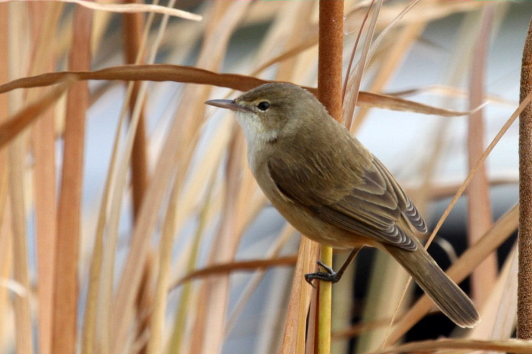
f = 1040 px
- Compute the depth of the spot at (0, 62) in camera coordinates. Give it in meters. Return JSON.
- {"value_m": 0.368}
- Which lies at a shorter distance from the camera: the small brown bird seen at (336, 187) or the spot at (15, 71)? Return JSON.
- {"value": "spot at (15, 71)"}
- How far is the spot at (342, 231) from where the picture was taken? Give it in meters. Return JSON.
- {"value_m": 0.388}
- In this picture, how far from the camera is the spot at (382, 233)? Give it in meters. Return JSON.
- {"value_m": 0.382}
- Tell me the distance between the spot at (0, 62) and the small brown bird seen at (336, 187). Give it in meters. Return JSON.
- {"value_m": 0.133}
